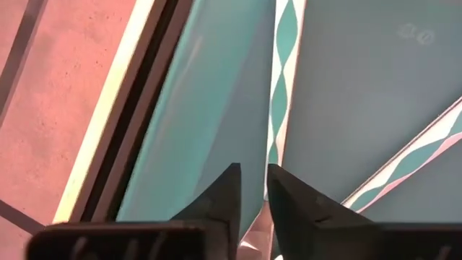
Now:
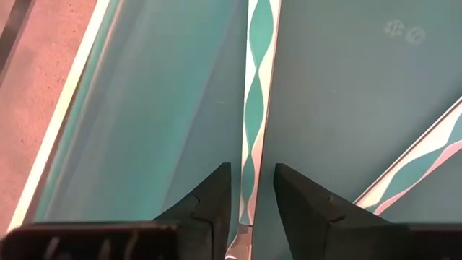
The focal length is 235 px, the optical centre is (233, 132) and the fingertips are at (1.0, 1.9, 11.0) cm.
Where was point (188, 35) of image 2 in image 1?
[223, 40]
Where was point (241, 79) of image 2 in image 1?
[267, 77]
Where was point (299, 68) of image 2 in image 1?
[319, 69]
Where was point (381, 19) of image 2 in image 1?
[396, 24]
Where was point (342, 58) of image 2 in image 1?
[358, 58]
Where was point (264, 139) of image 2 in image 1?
[287, 129]
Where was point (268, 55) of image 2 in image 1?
[292, 56]
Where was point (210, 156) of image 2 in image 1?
[238, 144]
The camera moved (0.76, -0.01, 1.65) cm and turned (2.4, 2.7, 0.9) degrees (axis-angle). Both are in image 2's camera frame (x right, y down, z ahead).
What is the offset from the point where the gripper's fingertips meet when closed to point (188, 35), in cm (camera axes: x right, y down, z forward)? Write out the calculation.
Match in image 1: (223, 40)
Lens distortion: small
Corrected for the turn = (223, 40) rotated by (-2.4, -2.7, -0.9) degrees = (211, 51)
Parallax in x = 211 - 188 = 23 px
Pixels from centre = 211 - 233 = -22 px
Depth = (focal length · move right - pixels from centre · move ahead) / parallax = (235 · 0.76 - (-22) · 1.65) / 23 = (178.6 - (-36.3)) / 23 = 214.9 / 23 = 9.3 cm
Right of the camera = (x - centre x) · depth / focal length = (188 - 233) · 9.3 / 235 = -1.8 cm
Down from the camera = (y - centre y) · depth / focal length = (35 - 132) · 9.3 / 235 = -3.8 cm
From the fingertips = (right, down, depth) - fingertips = (-1.8, -3.8, 9.3) - (1.0, 1.9, 11.0) = (-2.8, -5.7, -1.7) cm
Between the fingers? no
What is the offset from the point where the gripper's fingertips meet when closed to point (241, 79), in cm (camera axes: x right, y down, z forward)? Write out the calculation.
Match in image 1: (267, 77)
Lens distortion: small
Corrected for the turn = (267, 77) rotated by (-2.4, -2.7, -0.9) degrees = (255, 87)
Parallax in x = 255 - 241 = 14 px
Pixels from centre = 255 - 233 = 22 px
Depth = (focal length · move right - pixels from centre · move ahead) / parallax = (235 · 0.76 - 22 · 1.65) / 14 = (178.6 - 36.3) / 14 = 142.3 / 14 = 10.2 cm
Right of the camera = (x - centre x) · depth / focal length = (241 - 233) · 10.2 / 235 = 0.3 cm
Down from the camera = (y - centre y) · depth / focal length = (79 - 132) · 10.2 / 235 = -2.3 cm
From the fingertips = (right, down, depth) - fingertips = (0.3, -2.3, 10.2) - (1.0, 1.9, 11.0) = (-0.7, -4.2, -0.8) cm
Between the fingers? no
